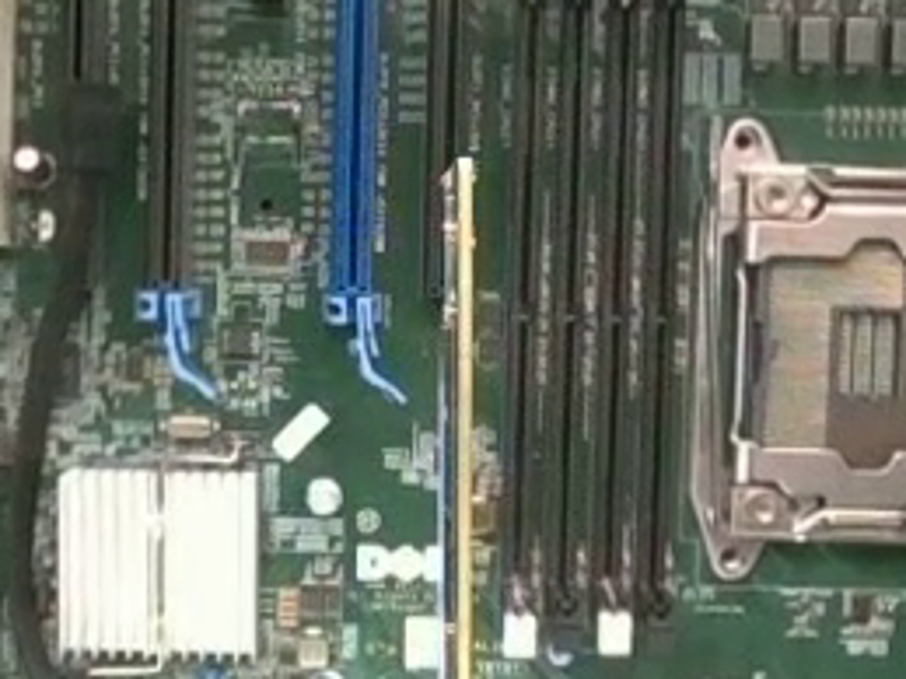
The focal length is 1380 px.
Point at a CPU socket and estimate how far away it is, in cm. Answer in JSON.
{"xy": [865, 341], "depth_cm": 30.7}
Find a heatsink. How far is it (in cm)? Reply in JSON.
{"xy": [155, 537], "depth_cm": 30.6}
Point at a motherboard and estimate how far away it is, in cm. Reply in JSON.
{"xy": [687, 236], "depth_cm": 30.8}
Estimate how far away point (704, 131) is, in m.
0.307
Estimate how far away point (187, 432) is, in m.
0.311
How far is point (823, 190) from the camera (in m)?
0.305
